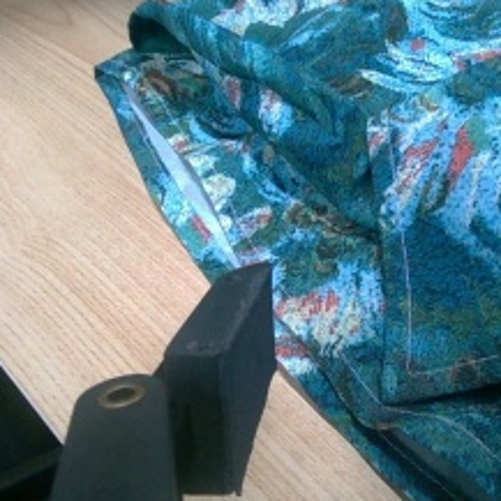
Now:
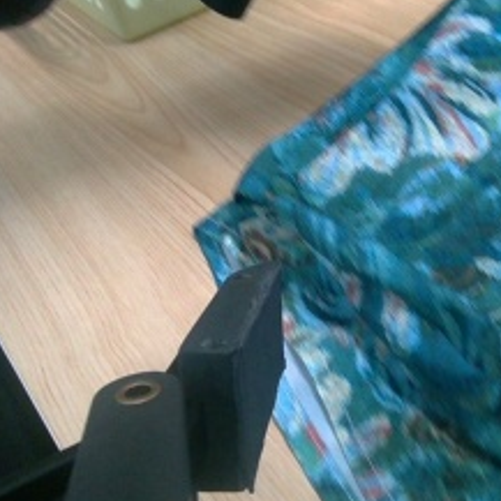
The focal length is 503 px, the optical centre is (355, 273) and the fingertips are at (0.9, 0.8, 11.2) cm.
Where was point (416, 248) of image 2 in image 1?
[303, 67]
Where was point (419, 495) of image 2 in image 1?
[295, 262]
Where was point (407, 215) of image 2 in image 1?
[295, 45]
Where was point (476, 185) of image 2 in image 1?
[357, 12]
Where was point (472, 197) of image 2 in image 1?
[353, 21]
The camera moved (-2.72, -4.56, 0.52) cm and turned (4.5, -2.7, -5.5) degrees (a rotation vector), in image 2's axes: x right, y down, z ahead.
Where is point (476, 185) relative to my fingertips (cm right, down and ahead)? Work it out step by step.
In image 1: (357, 12)
Lens distortion: small
Without the rotation = (357, 12) rotated by (-4.5, 2.7, 5.5) degrees = (403, 62)
Disparity in y = 62 - 185 = -123 px
Pixels from centre = 62 - 273 = -211 px
Depth = (focal length * move down - pixels from centre * move ahead) / disparity = (503 * (-4.56) - (-211) * 0.52) / (-123) = (-2293.68 - (-109.72)) / (-123) = -2183.96 / (-123) = 17.8 cm
Right of the camera = (x - centre x) * depth / focal length = (476 - 355) * 17.8 / 503 = 4.3 cm
Down from the camera = (y - centre y) * depth / focal length = (185 - 273) * 17.8 / 503 = -3.1 cm
From the fingertips = (right, down, depth) - fingertips = (4.3, -3.1, 17.8) - (0.9, 0.8, 11.2) = (3.4, -3.9, 6.6) cm
Would closing now pinch that exact spot? no
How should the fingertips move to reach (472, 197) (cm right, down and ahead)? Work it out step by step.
In image 1: (353, 21)
Lens distortion: small
Without the rotation = (353, 21) rotated by (-4.5, 2.7, 5.5) degrees = (398, 70)
Disparity in y = 70 - 197 = -127 px
Pixels from centre = 70 - 273 = -203 px
Depth = (focal length * move down - pixels from centre * move ahead) / disparity = (503 * (-4.56) - (-203) * 0.52) / (-127) = (-2293.68 - (-105.56)) / (-127) = -2188.12 / (-127) = 17.2 cm
Right of the camera = (x - centre x) * depth / focal length = (472 - 355) * 17.2 / 503 = 4.0 cm
Down from the camera = (y - centre y) * depth / focal length = (197 - 273) * 17.2 / 503 = -2.6 cm
From the fingertips = (right, down, depth) - fingertips = (4.0, -2.6, 17.2) - (0.9, 0.8, 11.2) = (3.1, -3.4, 6.0) cm
Would closing now pinch that exact spot? no
